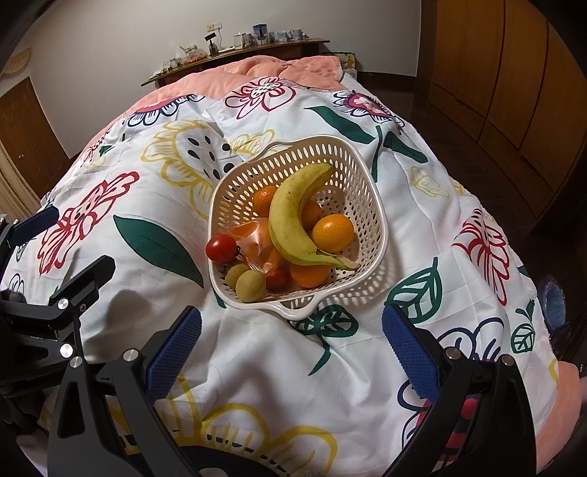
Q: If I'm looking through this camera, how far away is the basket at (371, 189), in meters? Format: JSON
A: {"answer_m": 0.177}
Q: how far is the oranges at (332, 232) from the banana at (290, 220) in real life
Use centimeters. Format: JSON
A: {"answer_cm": 4.6}
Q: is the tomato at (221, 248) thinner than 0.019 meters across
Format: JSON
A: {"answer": false}
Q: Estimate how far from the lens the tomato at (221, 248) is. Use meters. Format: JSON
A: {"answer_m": 0.198}
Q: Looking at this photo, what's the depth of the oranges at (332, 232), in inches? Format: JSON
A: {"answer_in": 8.7}
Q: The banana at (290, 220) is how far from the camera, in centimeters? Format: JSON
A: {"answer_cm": 20.2}
